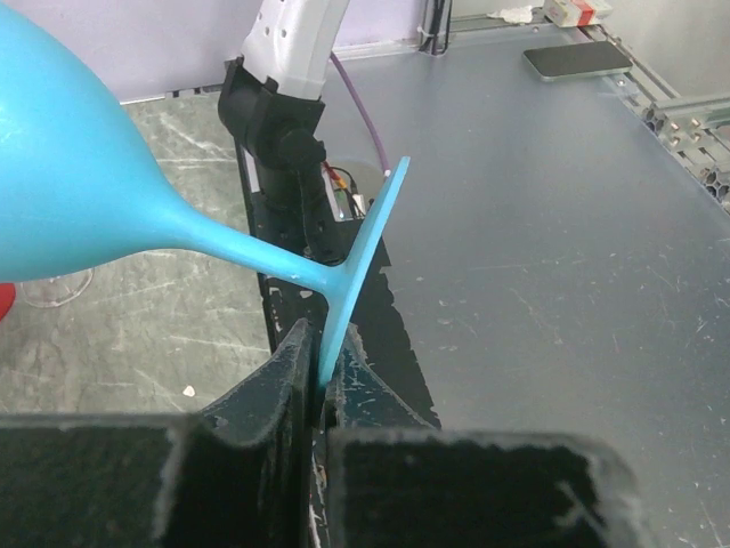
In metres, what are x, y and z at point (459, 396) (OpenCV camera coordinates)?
(0.077, 0.100, 0.406)

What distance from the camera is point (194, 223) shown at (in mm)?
125

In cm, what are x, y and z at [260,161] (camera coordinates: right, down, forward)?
(-9.2, -9.8, 42.9)

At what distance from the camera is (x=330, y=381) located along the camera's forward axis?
99 mm

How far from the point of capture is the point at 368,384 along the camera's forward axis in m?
0.098

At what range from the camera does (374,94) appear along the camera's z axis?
0.649 metres

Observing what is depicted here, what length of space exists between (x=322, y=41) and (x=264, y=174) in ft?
0.470

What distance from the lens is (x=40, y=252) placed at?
0.379ft

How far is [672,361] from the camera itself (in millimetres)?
433

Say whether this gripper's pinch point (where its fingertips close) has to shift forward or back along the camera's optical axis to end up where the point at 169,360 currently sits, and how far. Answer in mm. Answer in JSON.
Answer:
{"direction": "forward", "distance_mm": 270}

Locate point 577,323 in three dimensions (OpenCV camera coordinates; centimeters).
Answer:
(19.2, 4.5, 45.2)

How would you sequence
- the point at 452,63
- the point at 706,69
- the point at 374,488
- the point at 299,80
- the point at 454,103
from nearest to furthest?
the point at 374,488
the point at 299,80
the point at 454,103
the point at 452,63
the point at 706,69

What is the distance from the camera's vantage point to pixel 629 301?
1.537ft

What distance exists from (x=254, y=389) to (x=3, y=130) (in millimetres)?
77

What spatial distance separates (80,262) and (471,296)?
384mm

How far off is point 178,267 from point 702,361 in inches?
19.10

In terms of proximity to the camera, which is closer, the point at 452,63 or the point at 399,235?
the point at 399,235

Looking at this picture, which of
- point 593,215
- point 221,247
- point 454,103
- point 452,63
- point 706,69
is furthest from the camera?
point 706,69

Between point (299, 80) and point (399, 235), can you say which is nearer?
point (299, 80)

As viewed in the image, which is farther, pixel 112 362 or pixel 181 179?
pixel 181 179

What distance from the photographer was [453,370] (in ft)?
1.376

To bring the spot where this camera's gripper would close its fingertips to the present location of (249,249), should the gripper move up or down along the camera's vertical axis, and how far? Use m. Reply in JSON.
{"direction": "up", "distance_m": 0.025}

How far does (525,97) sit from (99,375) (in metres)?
0.595

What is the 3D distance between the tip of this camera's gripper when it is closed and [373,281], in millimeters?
321

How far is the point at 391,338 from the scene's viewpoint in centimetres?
43.5

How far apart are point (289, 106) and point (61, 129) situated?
1.023 ft

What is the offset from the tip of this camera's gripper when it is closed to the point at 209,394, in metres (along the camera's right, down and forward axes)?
(-0.118, 0.081, 0.254)
